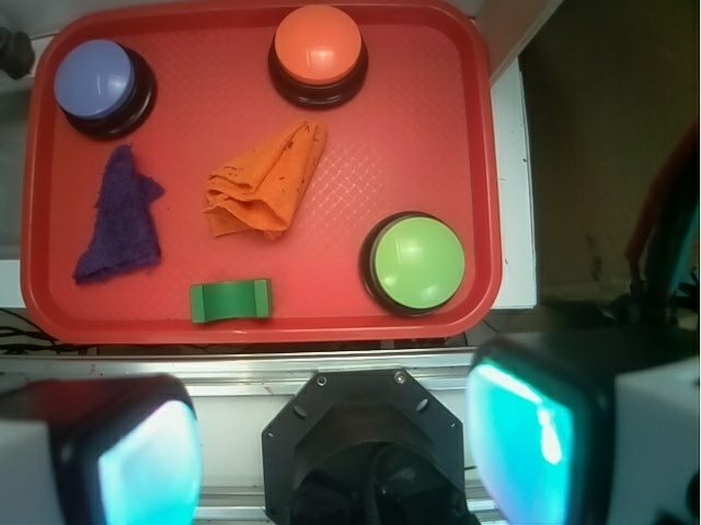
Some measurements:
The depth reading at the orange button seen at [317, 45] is 28.2 cm.
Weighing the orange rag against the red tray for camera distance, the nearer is the orange rag.
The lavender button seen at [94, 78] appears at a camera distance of 28.8 cm.
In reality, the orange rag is 6.7 cm wide.
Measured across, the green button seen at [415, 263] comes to 7.2 cm.
